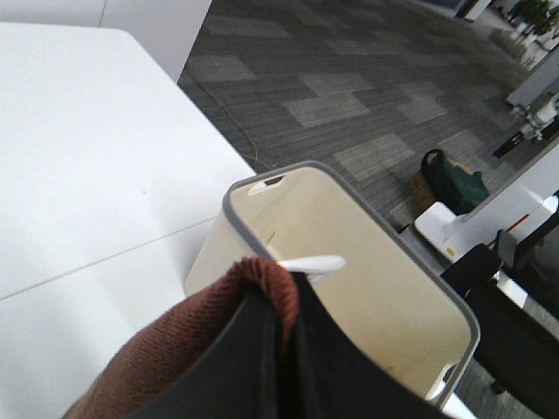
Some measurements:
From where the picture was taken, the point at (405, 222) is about 258 cm away.
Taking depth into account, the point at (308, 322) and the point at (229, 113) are 245 cm apart.
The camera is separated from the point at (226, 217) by 54 cm.
